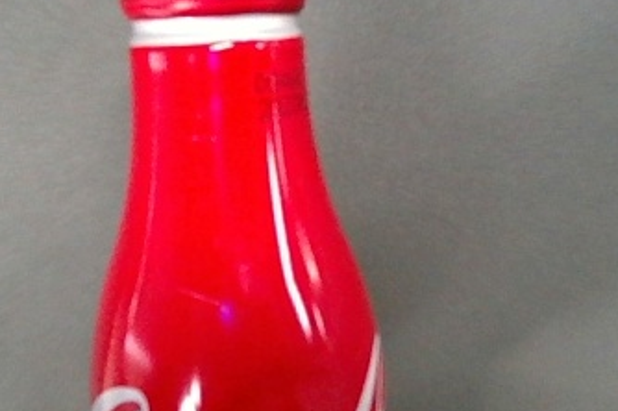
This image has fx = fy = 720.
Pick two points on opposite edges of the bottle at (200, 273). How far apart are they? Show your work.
Real span ~ 3.9 cm
Edge pixels: (110, 273), (359, 273)
Span in pixels = 359 - 110 = 249 px
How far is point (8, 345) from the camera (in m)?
0.20
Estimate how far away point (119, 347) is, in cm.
10.7
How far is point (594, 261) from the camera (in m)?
0.20
